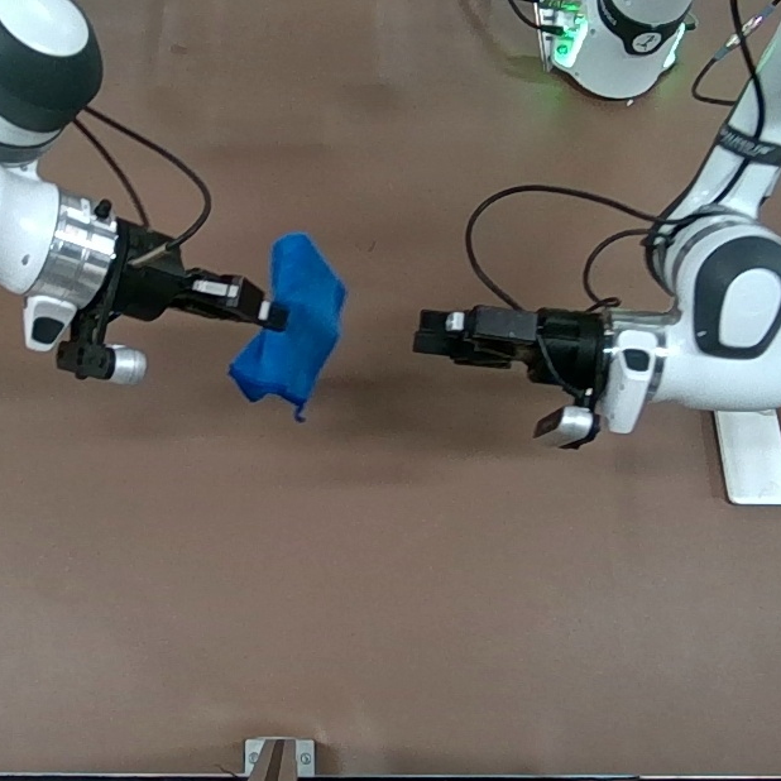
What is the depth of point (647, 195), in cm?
122.2
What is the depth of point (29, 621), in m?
1.031
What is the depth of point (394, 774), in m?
0.962
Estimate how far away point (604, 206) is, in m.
1.227
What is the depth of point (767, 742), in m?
0.962
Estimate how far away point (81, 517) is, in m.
1.078
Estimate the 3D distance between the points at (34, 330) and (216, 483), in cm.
48.4
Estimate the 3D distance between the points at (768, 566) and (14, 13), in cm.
105.5
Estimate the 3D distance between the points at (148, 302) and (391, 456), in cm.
54.0
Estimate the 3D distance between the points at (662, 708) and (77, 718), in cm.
69.8
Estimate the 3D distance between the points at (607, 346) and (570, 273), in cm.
45.0
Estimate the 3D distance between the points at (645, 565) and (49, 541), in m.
0.757
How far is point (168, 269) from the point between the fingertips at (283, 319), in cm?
14.6
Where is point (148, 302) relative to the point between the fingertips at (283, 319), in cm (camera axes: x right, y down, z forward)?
-10.9, -0.9, -10.5
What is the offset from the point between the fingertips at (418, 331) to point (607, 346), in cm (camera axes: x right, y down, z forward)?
16.1, 1.6, -6.8
